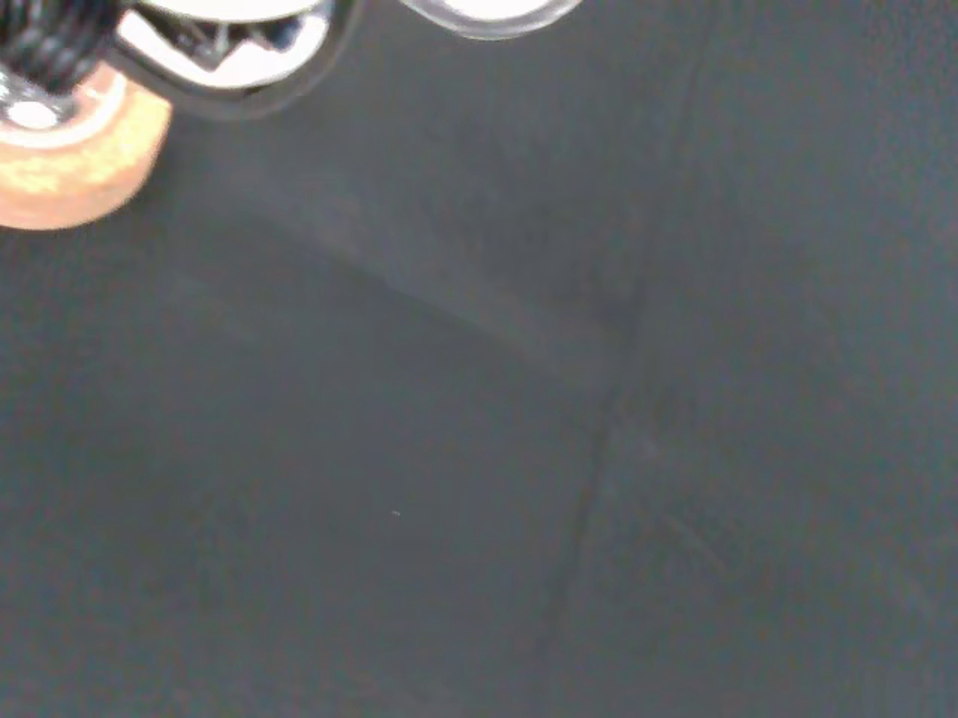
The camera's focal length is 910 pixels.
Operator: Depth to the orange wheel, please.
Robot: 26.8 centimeters
